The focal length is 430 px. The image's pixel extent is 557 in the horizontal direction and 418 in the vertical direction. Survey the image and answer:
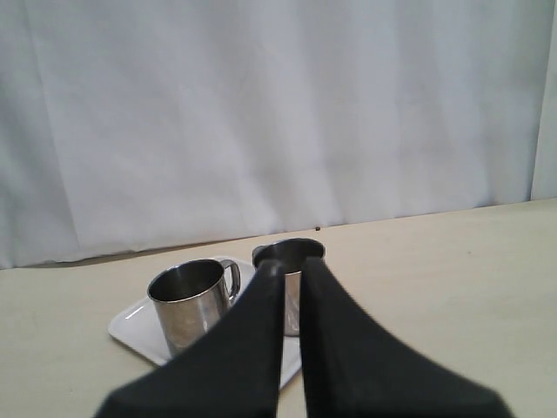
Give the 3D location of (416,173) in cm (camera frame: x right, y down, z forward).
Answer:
(22.2, -2.9, 69.0)

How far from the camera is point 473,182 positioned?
2.273 feet

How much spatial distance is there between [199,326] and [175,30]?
421mm

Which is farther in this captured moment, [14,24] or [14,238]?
[14,238]

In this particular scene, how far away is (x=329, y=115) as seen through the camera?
0.66 metres

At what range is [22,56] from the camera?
0.65 metres

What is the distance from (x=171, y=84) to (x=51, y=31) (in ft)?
0.61

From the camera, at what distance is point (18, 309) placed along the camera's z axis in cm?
63.2

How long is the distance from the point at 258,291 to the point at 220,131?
59.6 cm

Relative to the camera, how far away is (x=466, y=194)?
0.70 m

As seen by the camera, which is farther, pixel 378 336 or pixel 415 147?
pixel 415 147

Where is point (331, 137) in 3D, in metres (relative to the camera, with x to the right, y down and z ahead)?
(0.083, -0.086, 0.672)

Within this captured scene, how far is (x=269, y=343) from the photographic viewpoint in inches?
2.88

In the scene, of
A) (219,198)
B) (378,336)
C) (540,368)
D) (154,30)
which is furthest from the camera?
(219,198)

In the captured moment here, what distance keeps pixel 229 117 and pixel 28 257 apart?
1.473 ft

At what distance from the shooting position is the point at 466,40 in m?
0.62

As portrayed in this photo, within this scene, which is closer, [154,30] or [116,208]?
[154,30]

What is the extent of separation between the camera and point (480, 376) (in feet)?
1.27

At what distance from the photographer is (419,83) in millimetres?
640

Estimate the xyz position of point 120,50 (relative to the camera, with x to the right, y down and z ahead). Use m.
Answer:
(-0.232, -0.208, 0.637)

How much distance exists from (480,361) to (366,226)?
0.32 meters

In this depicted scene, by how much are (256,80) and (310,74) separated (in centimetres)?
8.1

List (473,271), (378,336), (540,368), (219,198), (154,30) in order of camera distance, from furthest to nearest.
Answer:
(219,198)
(154,30)
(473,271)
(540,368)
(378,336)
